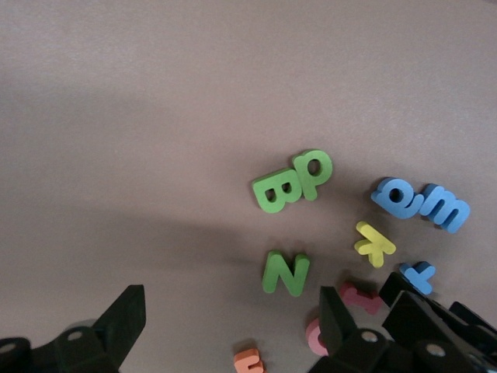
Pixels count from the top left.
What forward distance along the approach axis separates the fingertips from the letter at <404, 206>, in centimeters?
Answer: 5.2cm
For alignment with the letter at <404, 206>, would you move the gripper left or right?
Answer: Right
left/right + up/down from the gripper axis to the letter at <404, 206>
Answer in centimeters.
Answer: Right: 11.9cm; up: 4.6cm
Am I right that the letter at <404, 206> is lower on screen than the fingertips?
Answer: No
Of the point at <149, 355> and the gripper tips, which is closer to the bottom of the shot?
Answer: The point at <149, 355>
